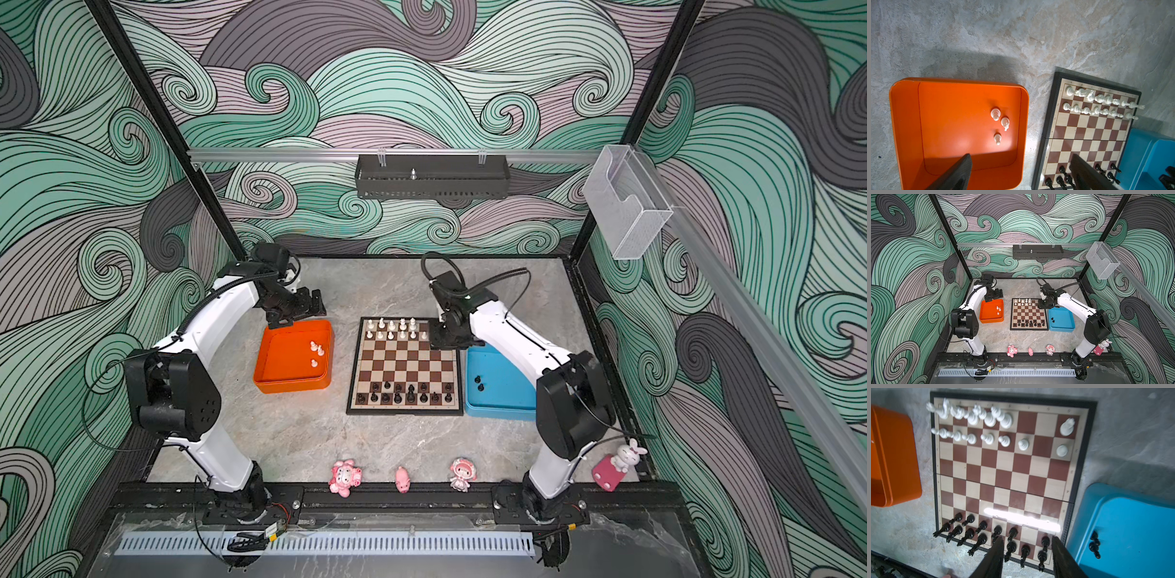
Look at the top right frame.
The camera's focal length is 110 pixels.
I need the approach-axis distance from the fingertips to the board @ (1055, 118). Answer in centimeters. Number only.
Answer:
14.0
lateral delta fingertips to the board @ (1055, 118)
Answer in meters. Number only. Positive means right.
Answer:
0.082
